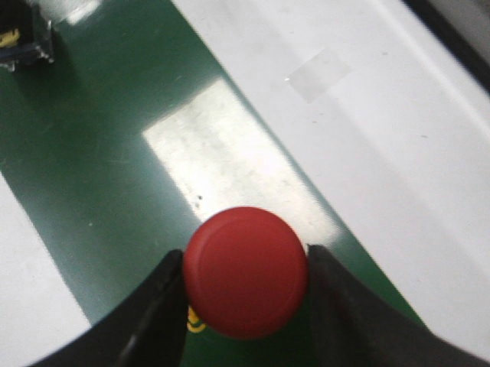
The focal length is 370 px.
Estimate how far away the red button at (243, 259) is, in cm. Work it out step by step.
Real span ≈ 3.6 cm
Edges: (235, 208), (256, 337)
Span in the image = √((256 − 235)² + (337 − 208)²) = 131 px
Distance from the camera = focal length × real span / span in the image = 370 × 3.6 / 131 = 10.2 cm
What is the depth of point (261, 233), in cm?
10.8
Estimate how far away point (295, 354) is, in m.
0.20
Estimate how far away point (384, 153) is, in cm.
29.8
